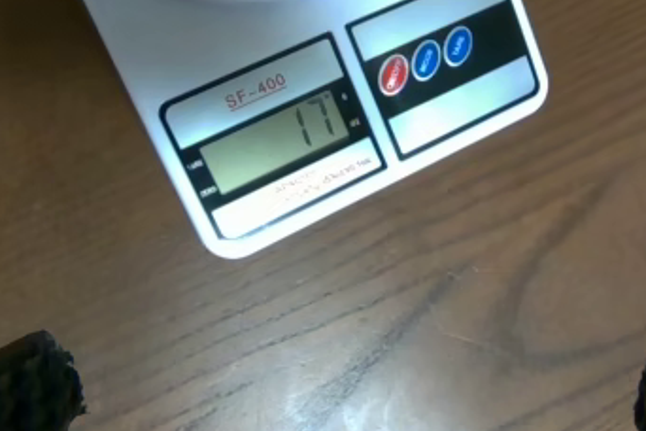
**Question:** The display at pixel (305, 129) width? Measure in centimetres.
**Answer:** Roughly 1.8 centimetres.

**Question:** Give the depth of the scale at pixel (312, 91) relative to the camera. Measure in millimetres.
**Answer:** 224 millimetres or so.

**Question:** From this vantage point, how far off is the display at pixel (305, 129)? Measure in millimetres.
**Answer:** 224 millimetres, roughly.

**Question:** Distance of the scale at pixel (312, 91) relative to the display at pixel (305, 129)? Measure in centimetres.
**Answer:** roughly 1.4 centimetres

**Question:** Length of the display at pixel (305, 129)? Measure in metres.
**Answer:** Approximately 0.051 metres.

